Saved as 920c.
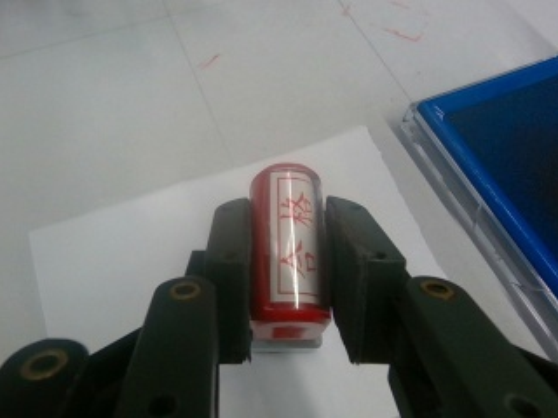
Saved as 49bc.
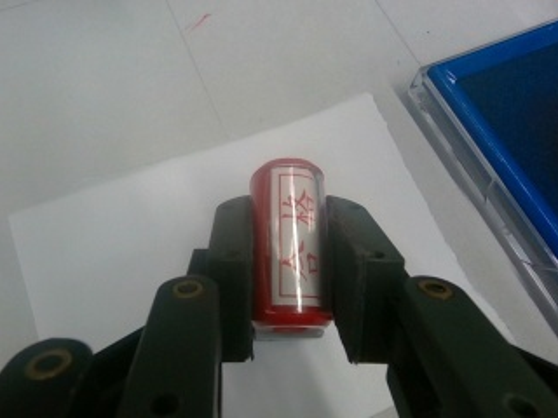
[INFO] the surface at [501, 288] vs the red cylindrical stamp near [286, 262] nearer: the red cylindrical stamp near [286, 262]
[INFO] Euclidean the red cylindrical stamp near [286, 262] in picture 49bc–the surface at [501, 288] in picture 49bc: 93 millimeters
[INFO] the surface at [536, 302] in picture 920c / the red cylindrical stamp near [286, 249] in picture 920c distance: 108 millimeters
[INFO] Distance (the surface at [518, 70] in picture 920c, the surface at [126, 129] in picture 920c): 176 millimeters
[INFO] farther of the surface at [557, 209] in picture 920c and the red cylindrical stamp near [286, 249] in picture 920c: the surface at [557, 209] in picture 920c
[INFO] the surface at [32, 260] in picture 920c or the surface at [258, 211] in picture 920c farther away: the surface at [32, 260] in picture 920c
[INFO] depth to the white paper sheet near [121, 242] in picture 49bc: 132 millimeters
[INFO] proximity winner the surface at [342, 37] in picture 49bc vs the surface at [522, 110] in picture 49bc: the surface at [522, 110] in picture 49bc
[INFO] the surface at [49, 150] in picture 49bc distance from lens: 143 millimeters
